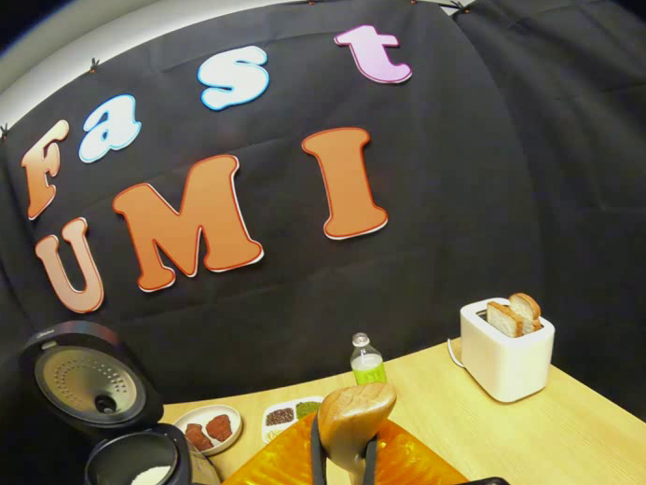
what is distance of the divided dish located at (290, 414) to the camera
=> 56.7 centimetres
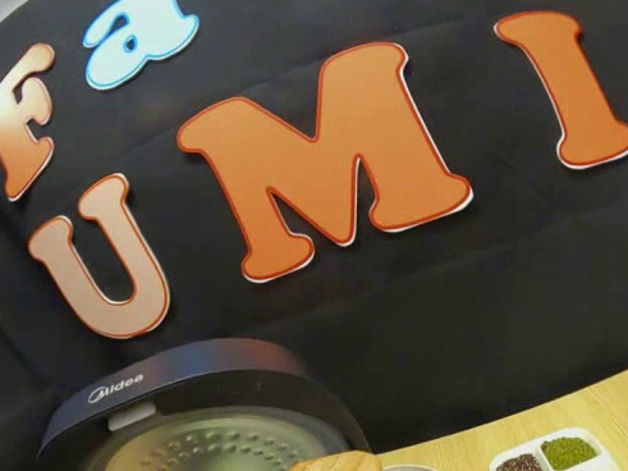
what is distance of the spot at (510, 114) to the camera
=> 55.1 centimetres
